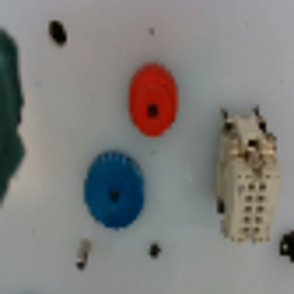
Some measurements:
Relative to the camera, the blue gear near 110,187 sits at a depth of 259 millimetres.
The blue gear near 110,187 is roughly 57 millimetres across.
